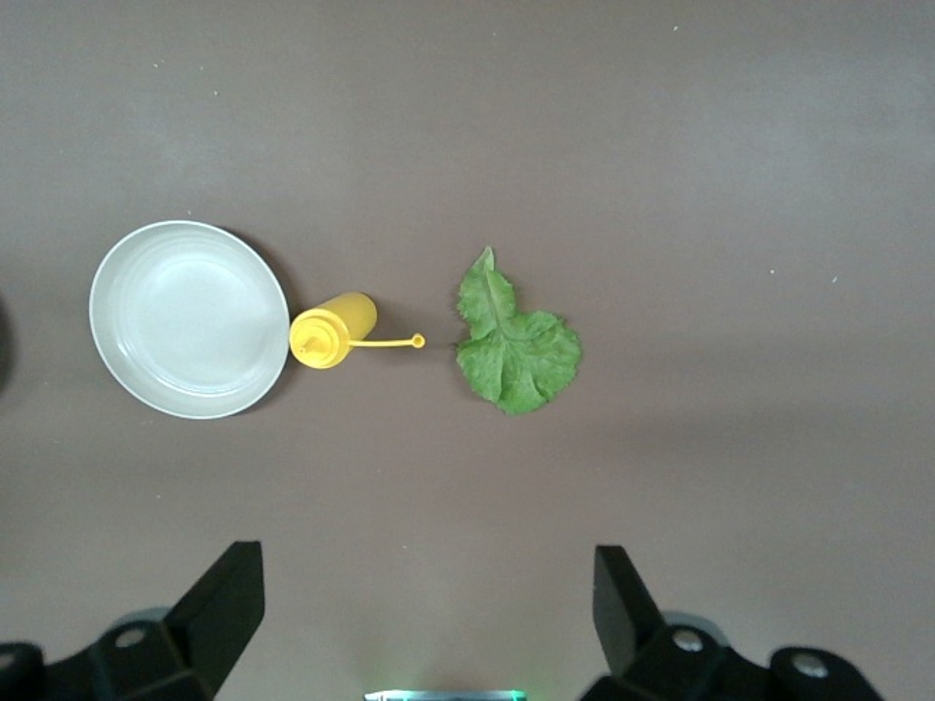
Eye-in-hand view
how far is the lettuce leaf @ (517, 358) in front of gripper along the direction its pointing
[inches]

about 16.3 in

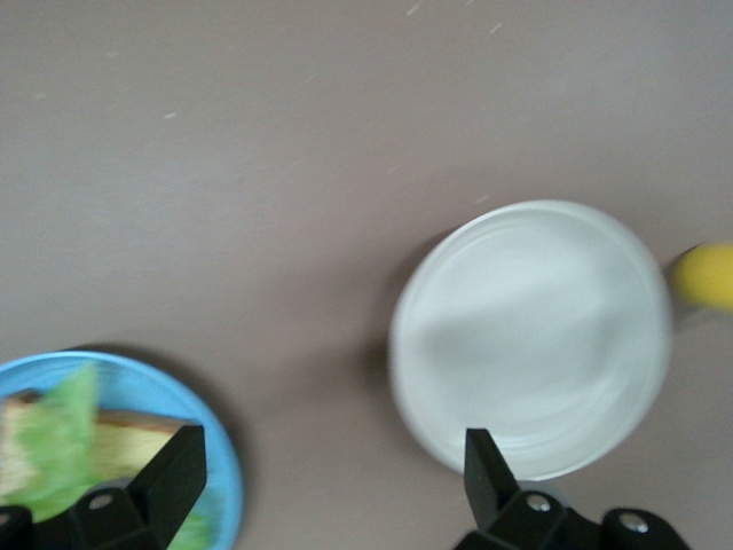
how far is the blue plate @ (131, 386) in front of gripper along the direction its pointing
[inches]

about 5.0 in

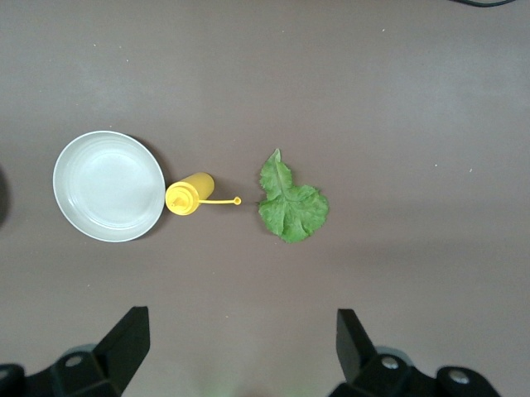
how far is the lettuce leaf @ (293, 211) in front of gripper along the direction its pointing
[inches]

about 16.4 in

